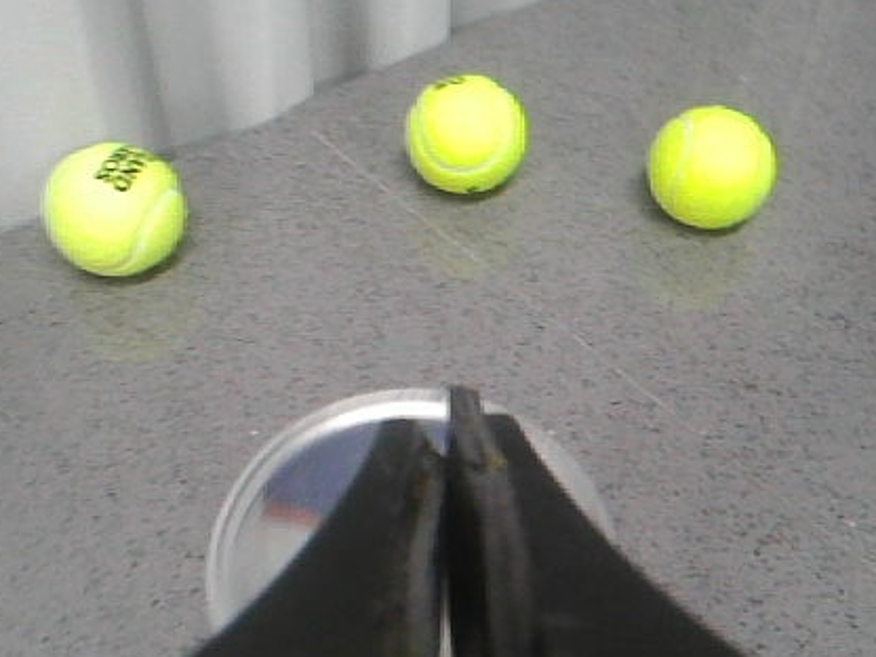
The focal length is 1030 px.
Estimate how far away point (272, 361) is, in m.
0.50
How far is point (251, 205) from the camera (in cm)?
58.8
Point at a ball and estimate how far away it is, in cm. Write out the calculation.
Location: (114, 207)
Endpoints: (43, 208), (186, 208)
Span in the image = 186 - 43 = 143 px
Physical span ~ 6.7 cm
Depth = focal length * physical span / span in the image = 1030 * 6.7 / 143 = 48.3 cm
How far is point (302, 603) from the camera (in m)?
0.08
